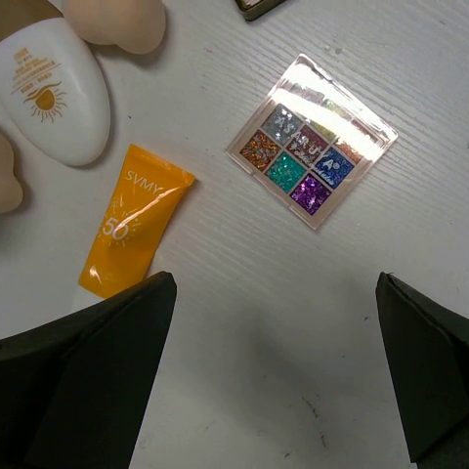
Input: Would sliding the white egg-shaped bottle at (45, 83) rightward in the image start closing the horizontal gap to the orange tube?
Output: Yes.
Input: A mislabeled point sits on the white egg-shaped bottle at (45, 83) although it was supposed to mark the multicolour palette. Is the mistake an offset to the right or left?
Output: Left.
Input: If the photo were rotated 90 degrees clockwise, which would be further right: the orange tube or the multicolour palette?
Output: The multicolour palette.
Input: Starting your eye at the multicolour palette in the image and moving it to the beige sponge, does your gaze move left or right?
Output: Left.
